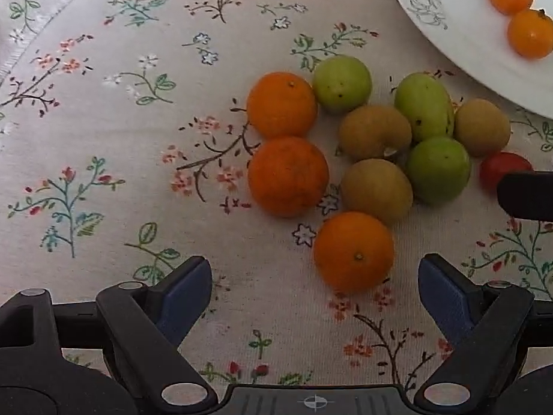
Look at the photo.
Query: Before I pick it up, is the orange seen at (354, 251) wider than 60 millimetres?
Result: No
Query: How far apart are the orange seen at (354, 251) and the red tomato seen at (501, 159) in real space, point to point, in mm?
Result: Approximately 86 millimetres.
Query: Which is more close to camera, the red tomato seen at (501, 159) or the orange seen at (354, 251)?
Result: The orange is in front.
